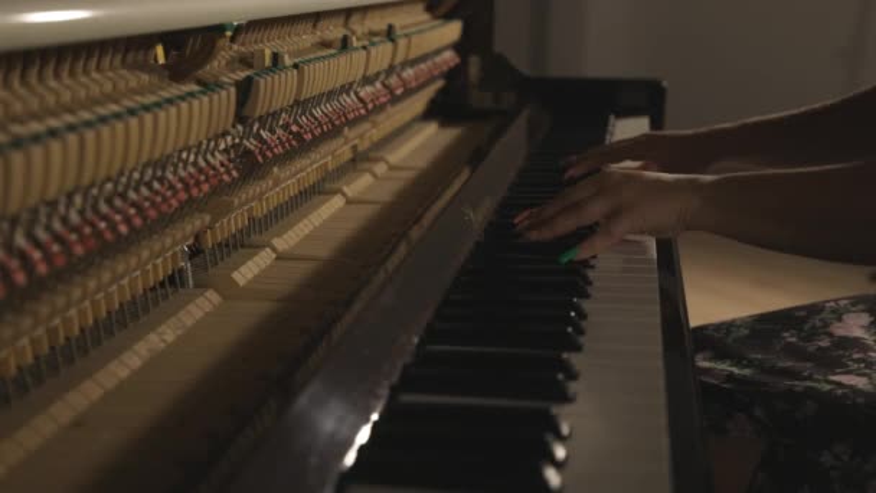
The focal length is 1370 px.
> Is point (504, 310) set back farther from the camera than point (836, 362)? Return a boolean.
false
> How do the black piano key at (466, 444) and point (211, 343) compare, which is closer to the camera?
black piano key at (466, 444)
> Range to point (113, 225), in cm?
67.9
> Estimate the distance that separates the black piano key at (466, 444) and point (504, 310). I need it in cm.
14.8
> Report the point-to-point distance between point (113, 225) and point (836, 362). I need it in cm.
52.2
